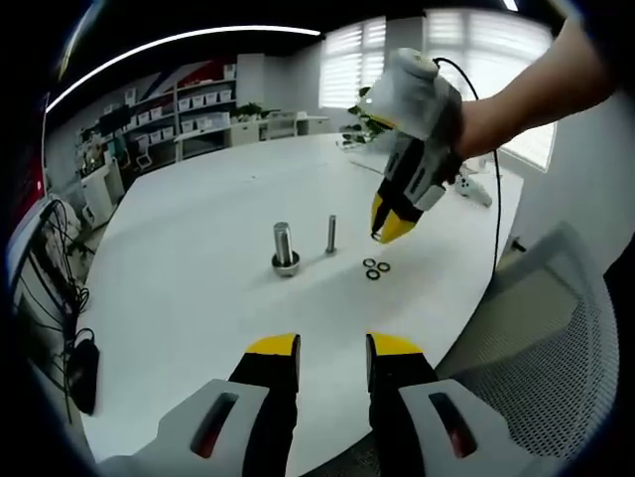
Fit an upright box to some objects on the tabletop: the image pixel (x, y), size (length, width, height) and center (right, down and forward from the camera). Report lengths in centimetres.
- large silver bolt: [285, 261]; [3.2, 2.2, 6.7]; [-3.9, 1.8, 25.3] cm

